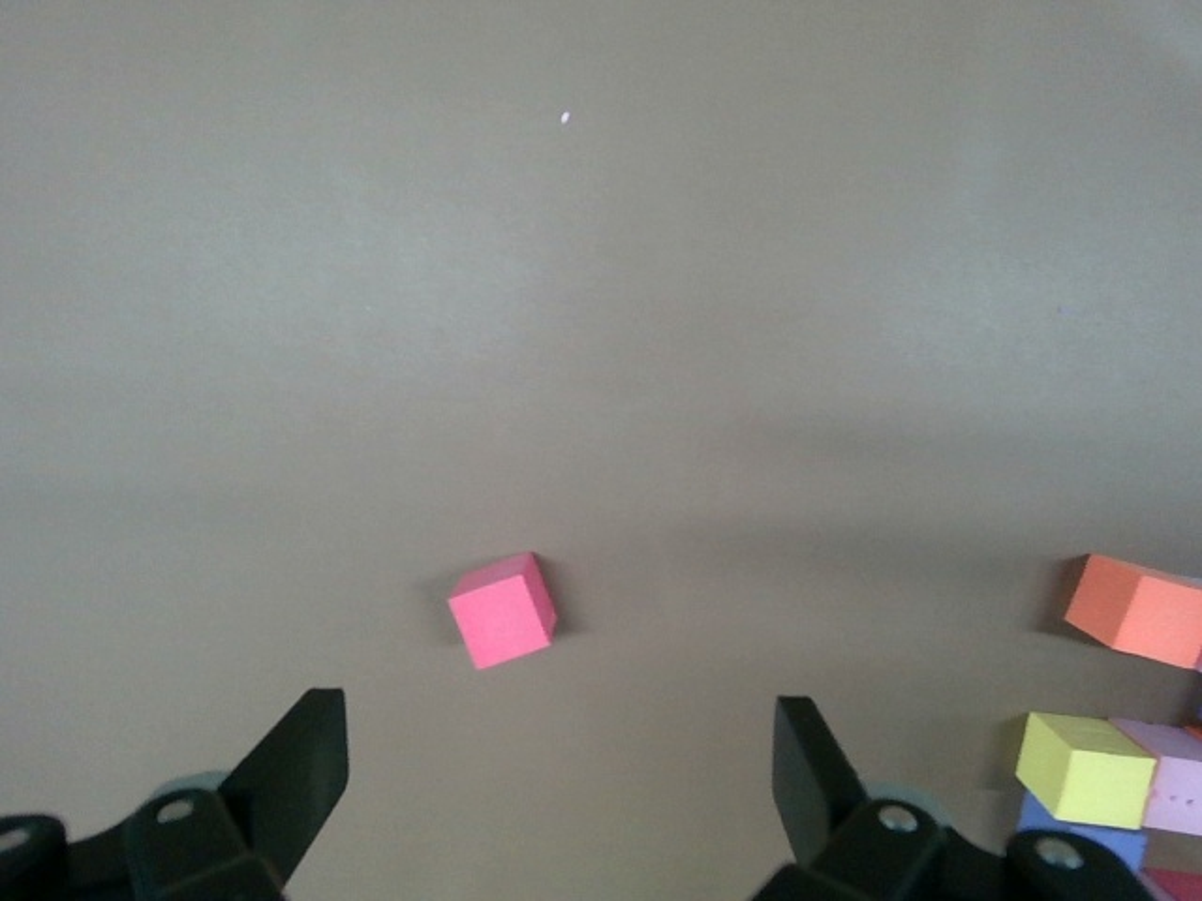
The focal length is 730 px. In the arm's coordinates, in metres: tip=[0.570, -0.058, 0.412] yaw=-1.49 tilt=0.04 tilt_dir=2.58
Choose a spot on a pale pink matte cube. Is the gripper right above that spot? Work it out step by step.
Pale pink matte cube: at (502, 609)
Where the gripper would land: (606, 474)
Gap right in the image ≈ -0.078 m
Gap up in the image ≈ -0.091 m
Image right, in the arm's axes = (cos(yaw), sin(yaw)) = (cos(-1.49), sin(-1.49)) = (0.081, -0.997)
Image up, in the arm's axes = (-sin(yaw), cos(yaw)) = (0.997, 0.081)
Move = gap right × image right + gap up × image up = -0.078 × (0.081, -0.997) + (-0.091) × (0.997, 0.081) = (-0.097, 0.070) m
New position = tip + move = (0.570, -0.058) + (-0.097, 0.070) = (0.473, 0.012) m
Length of the move = √((-0.097)² + 0.070²) = 0.120 m
Lined up (within 0.02 m)? 0.120 ≥ 0.02, so no
